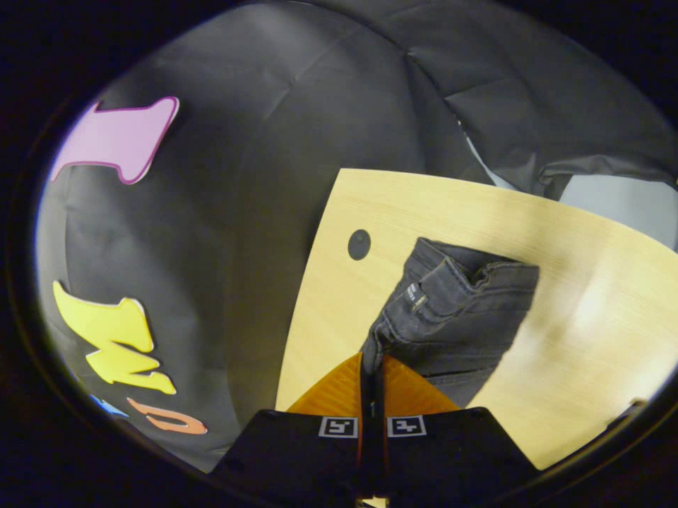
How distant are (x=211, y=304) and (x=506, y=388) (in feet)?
1.533

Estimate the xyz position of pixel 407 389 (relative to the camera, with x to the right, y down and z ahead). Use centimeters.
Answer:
(3.0, 7.4, 8.8)

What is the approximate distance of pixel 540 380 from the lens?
13.9 centimetres

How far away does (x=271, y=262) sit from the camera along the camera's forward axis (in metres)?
0.410

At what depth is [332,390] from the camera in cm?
9.1

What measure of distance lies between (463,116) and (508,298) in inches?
27.07

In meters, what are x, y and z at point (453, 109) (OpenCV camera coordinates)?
(0.322, -0.505, 0.491)

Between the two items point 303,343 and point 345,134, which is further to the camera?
point 303,343

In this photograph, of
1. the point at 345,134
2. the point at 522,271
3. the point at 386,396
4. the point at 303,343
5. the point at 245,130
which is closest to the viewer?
the point at 386,396

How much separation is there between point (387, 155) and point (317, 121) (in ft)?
0.604

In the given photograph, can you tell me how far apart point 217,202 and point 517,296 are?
41.9 cm

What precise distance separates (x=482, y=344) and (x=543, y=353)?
85 mm

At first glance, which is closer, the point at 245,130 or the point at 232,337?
the point at 245,130

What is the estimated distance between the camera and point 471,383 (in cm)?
18.1

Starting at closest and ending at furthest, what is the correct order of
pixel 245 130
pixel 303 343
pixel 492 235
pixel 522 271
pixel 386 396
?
pixel 386 396 < pixel 522 271 < pixel 492 235 < pixel 245 130 < pixel 303 343

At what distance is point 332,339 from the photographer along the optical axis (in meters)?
0.417

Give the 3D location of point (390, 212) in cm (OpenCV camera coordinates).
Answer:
(8.0, -7.4, 34.7)

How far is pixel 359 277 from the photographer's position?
0.382 m

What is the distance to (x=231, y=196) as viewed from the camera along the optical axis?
1.054ft

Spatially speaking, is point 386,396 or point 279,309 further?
point 279,309

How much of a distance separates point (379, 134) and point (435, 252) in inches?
12.83

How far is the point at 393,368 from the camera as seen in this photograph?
11.1cm

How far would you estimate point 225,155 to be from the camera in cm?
29.0
